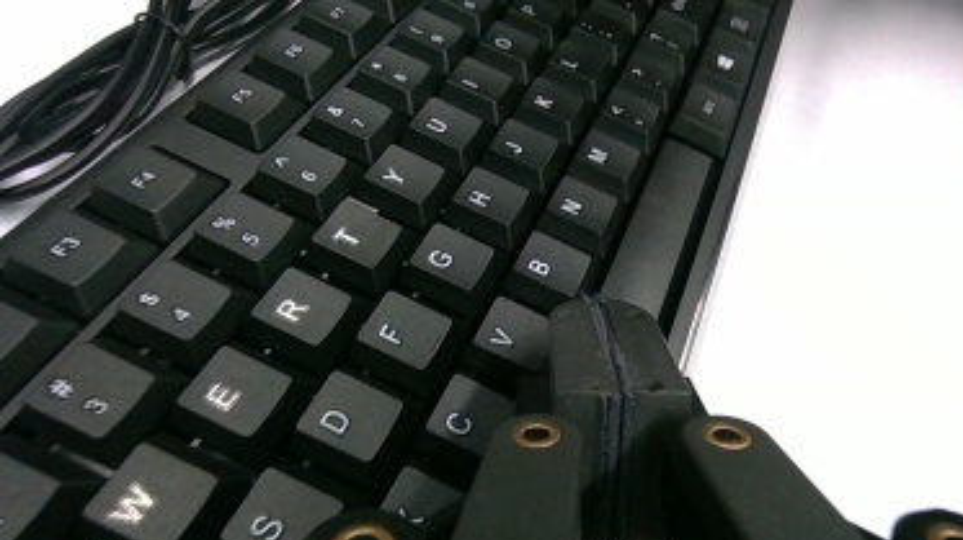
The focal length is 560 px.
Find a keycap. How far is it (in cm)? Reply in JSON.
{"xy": [73, 262], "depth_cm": 9.9}
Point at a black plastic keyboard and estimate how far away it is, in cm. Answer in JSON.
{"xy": [450, 161], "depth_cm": 13.2}
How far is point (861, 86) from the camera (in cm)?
20.9
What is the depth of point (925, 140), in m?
0.201
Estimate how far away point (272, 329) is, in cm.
10.2
